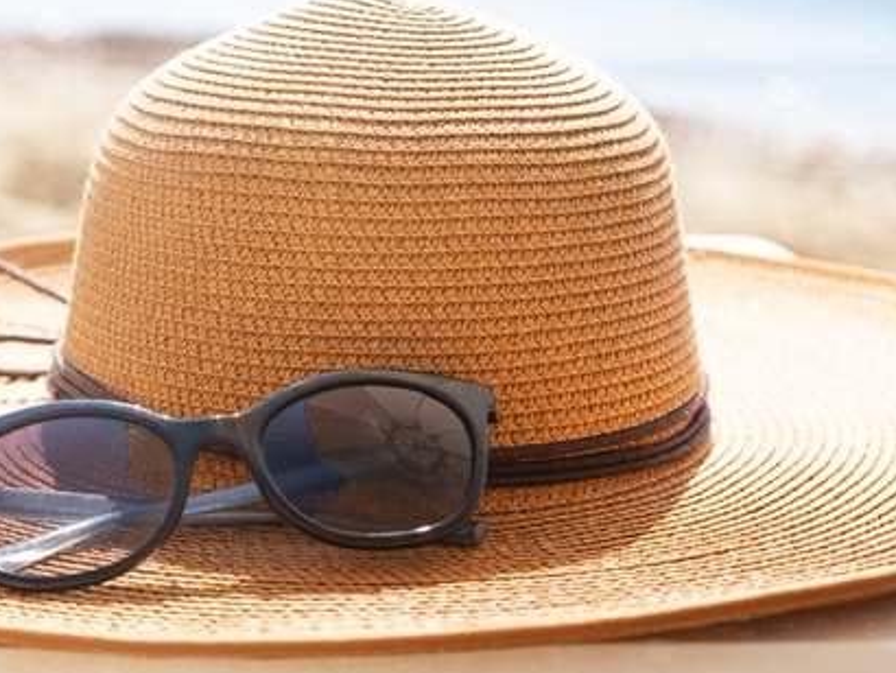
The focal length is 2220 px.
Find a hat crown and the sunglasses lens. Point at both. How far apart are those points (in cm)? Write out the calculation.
Hat crown: pixel (387, 223), depth ≈ 57.2 cm
Sunglasses lens: pixel (66, 494), depth ≈ 57.0 cm
Difference in the image plane ≈ 10.8 cm
Depth difference = 57.2 - 57.0 = 0.2 cm
Distance = √(difference in the image plane² + depth difference²) = √(10.8² + 0.2²) = 10.8 cm
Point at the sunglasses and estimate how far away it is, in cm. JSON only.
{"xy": [147, 462], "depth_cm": 55.8}
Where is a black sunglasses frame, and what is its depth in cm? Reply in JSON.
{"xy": [199, 440], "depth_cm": 54.7}
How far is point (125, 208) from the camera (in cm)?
60.1
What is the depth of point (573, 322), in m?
0.590
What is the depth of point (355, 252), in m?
0.573
